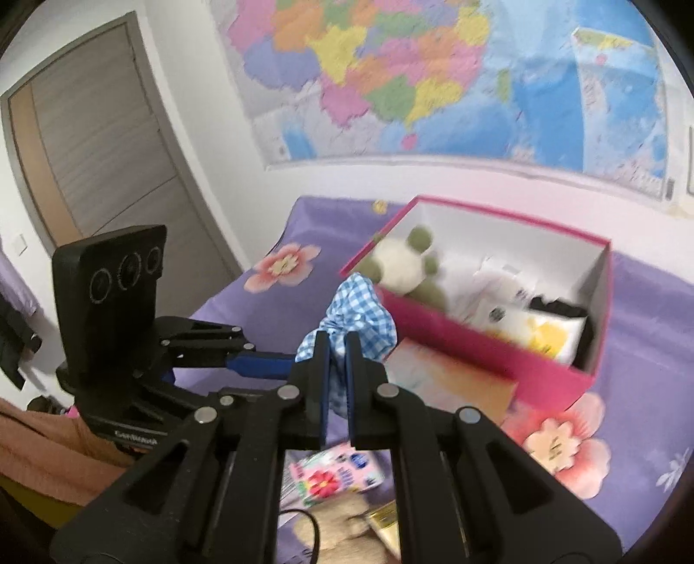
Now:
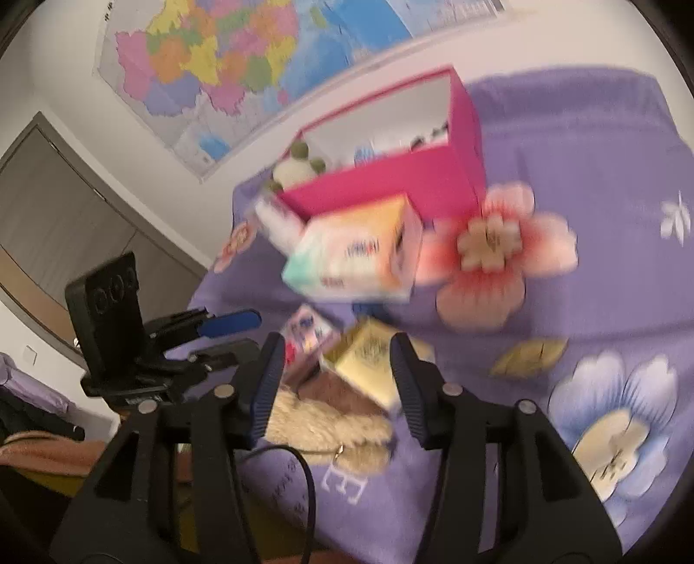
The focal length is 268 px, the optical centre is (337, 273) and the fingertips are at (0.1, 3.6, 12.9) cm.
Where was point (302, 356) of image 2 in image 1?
[343, 494]
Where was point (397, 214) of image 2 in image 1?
[505, 403]
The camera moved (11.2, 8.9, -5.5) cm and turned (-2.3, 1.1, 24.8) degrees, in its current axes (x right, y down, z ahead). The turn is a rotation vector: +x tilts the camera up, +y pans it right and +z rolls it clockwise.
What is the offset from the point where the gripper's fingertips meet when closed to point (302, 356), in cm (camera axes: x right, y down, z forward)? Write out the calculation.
In image 1: (343, 494)
Lens distortion: too large to triangulate
Depth ~ 23.6 cm
Right of the camera ~ -3.3 cm
Down from the camera ~ 7.6 cm
Offset = (right, down, depth) - fingertips = (-3.3, 7.6, 23.6) - (0.1, 3.6, 12.9) = (-3.4, 4.0, 10.7) cm
Would the fingertips close on that exact spot? no
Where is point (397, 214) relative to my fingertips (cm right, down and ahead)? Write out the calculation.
In image 1: (505, 403)
Lens distortion: too large to triangulate
Depth ~ 22.8 cm
Right of the camera ~ 5.2 cm
Down from the camera ~ -5.2 cm
Offset = (right, down, depth) - fingertips = (5.2, -5.2, 22.8) - (0.1, 3.6, 12.9) = (5.1, -8.8, 9.9) cm
Would the fingertips close on that exact spot? no
